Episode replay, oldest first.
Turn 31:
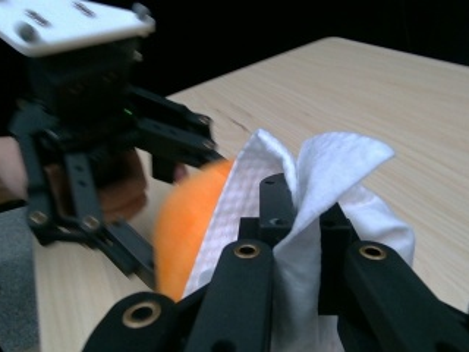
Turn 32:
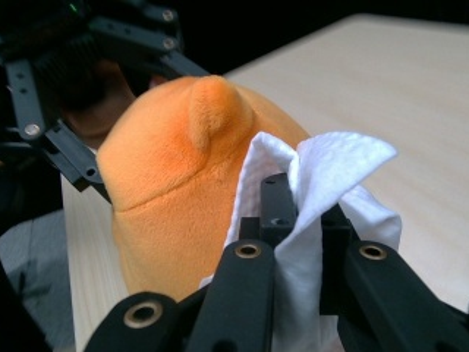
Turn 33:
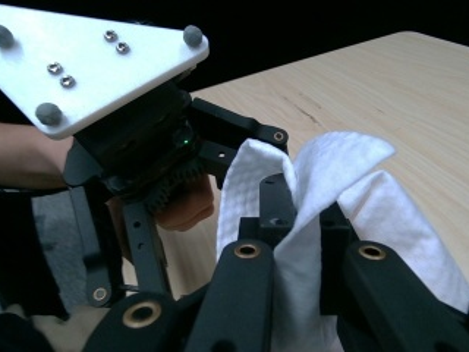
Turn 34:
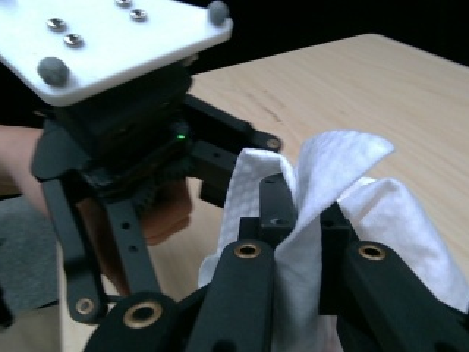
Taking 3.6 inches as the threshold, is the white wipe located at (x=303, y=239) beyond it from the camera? nope
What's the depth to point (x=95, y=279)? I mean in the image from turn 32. ~11.2 inches
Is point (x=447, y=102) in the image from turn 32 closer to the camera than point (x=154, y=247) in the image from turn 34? nope
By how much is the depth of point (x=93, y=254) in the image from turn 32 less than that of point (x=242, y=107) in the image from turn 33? 5.8 inches
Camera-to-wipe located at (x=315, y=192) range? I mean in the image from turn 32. ~3.1 inches
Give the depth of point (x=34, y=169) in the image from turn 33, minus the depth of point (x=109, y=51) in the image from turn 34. 6.7 inches
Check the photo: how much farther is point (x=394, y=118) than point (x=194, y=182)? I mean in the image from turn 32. ~8.3 inches
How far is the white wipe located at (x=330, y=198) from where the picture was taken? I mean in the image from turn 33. ~3.0 inches
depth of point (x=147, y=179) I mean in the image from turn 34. ~5.5 inches
